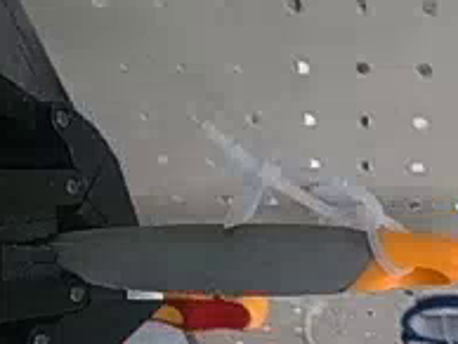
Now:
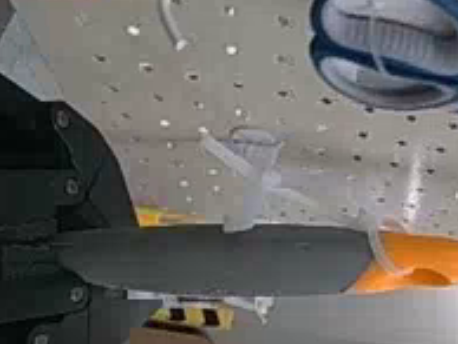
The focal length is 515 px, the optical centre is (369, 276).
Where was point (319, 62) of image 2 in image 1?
[408, 343]
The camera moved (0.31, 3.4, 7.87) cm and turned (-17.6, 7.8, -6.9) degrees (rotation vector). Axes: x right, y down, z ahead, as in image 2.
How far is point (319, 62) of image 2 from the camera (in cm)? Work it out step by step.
Same point in image 1: (408, 343)
Lens distortion: small
Without the rotation = (408, 343) rotated by (17.6, -7.8, 6.9) degrees = (339, 184)
Disparity in y = 184 − 62 = 122 px
Pixels from centre = 184 − 276 = -92 px
Depth = (focal length × move down − pixels from centre × move ahead) ÷ disparity = (515 × 3.4 − (-92) × 7.87) ÷ 122 = (1751 − (-724.04)) ÷ 122 = 2475.04 ÷ 122 = 20.3 cm
